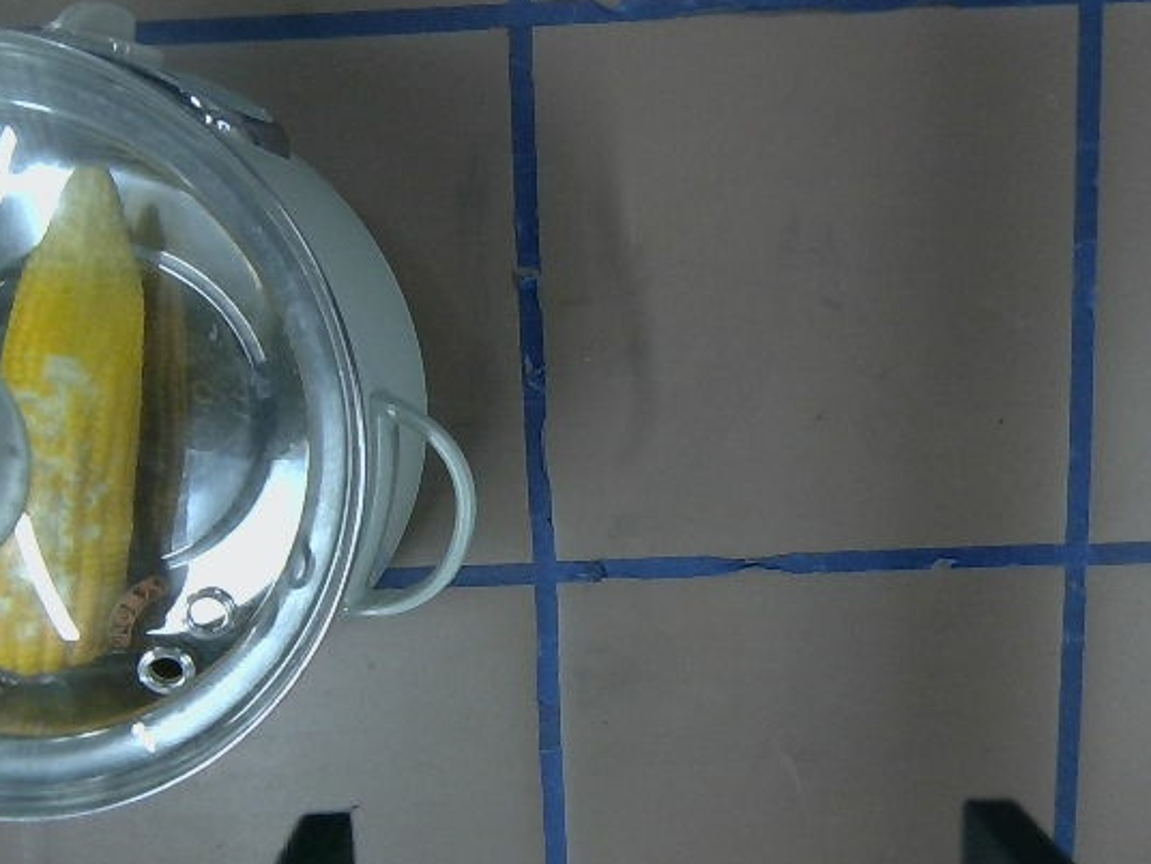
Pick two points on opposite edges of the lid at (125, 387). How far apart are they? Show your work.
Physical span ≈ 22.4 cm
Edge pixels: (125, 69), (125, 800)
Apparent span = 800 - 69 = 731 px
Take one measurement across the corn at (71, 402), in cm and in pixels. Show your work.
Physical span ≈ 17.5 cm
Edge pixels: (36, 674), (102, 171)
Apparent span = √((102 - 36)² + (674 - 171)²) = 507 px
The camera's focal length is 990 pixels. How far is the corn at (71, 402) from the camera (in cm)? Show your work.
Distance from the camera = focal length · physical span / apparent span = 990 · 17.5 / 507 = 34.2 cm
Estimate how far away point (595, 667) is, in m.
0.448
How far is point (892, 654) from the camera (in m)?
0.446
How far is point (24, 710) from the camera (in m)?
0.329
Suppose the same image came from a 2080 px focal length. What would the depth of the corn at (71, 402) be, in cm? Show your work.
Distance from the camera = focal length · physical span / apparent span = 2080 · 17.5 / 507 = 71.8 cm
